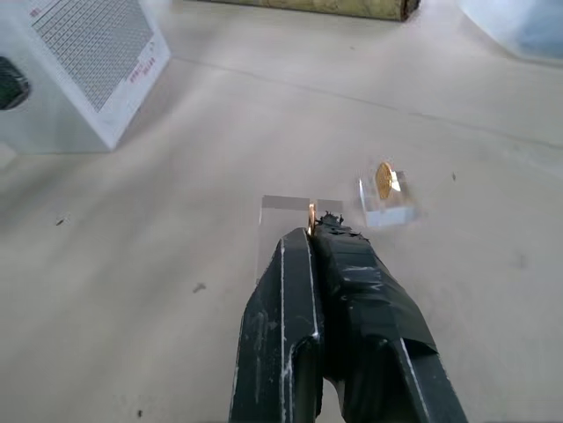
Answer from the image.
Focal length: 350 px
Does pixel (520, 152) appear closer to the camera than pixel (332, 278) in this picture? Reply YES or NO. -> NO
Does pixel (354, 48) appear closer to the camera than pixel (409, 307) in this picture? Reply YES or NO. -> NO
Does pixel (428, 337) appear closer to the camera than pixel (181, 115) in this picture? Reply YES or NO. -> YES
